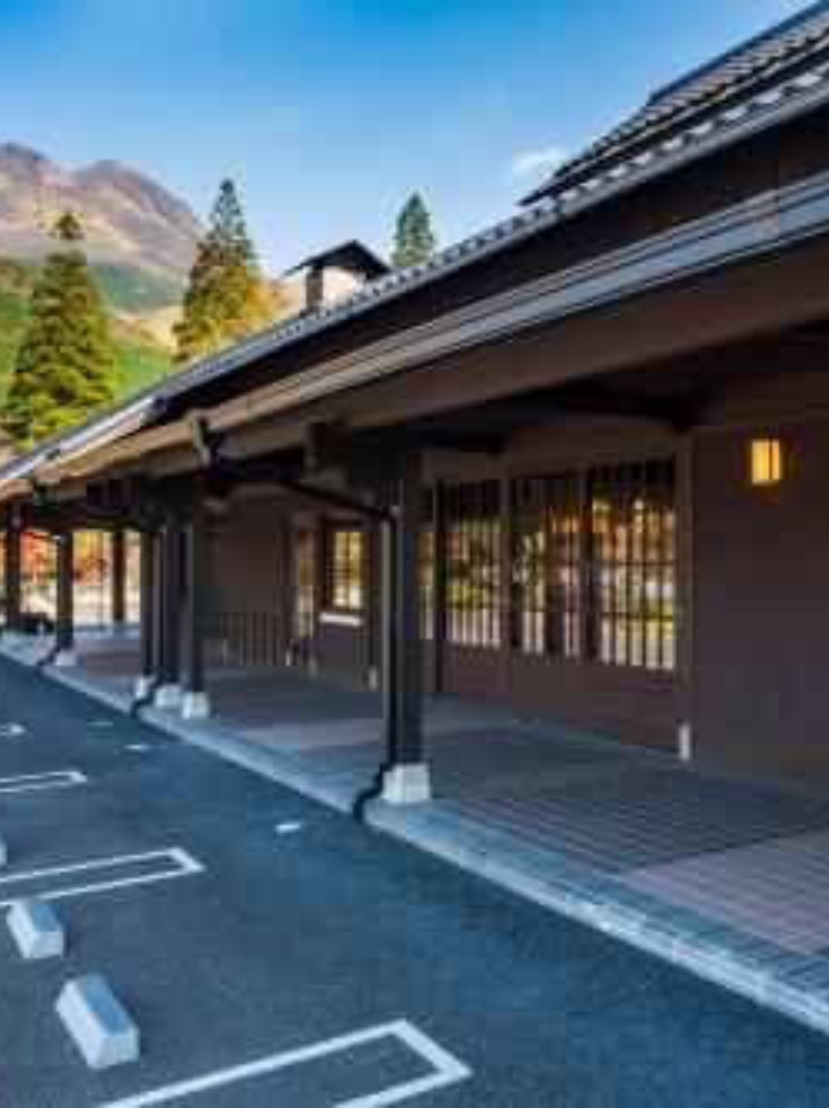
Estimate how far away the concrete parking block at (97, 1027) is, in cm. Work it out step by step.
Endpoints: (71, 978), (124, 1064)
Real size ≈ 33.2 cm
Size in pixels = √((124 − 71)² + (1064 − 978)²) = 101 px
Focal length ≈ 1040 px
Depth = focal length × real size / size in pixels = 1040 × 33.2 / 101 = 341.9 cm
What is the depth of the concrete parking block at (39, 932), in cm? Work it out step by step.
Endpoints: (35, 897), (35, 960)
Real size ≈ 26.2 cm
Size in pixels = 960 − 897 = 63 px
Depth = focal length × real size / size in pixels = 1040 × 26.2 / 63 = 432.5 cm
